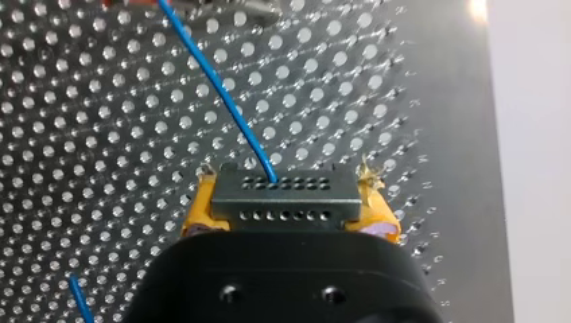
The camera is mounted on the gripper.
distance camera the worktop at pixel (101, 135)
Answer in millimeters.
315
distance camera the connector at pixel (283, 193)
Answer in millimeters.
119
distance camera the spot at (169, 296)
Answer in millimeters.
74
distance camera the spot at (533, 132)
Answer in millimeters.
274
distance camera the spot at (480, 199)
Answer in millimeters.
287
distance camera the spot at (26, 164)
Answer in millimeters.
334
